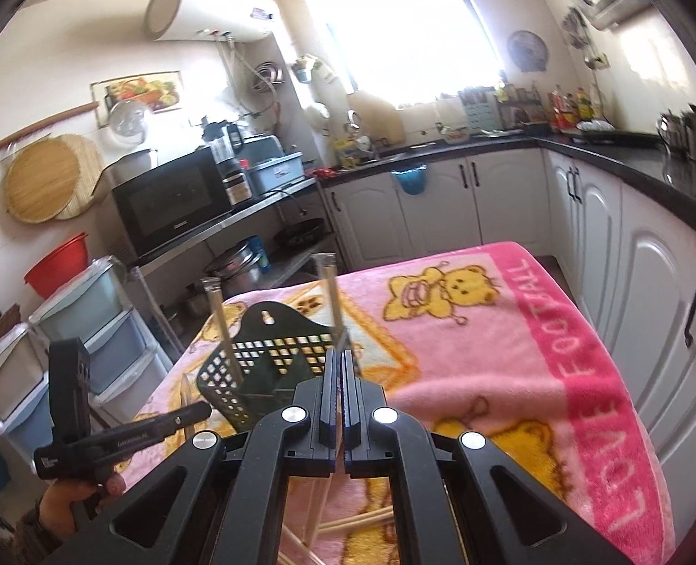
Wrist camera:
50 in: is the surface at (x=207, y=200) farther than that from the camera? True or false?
False
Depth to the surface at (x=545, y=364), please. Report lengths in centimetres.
~27 cm
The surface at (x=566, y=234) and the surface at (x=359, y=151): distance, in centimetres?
~134 cm
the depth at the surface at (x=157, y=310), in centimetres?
~75 cm
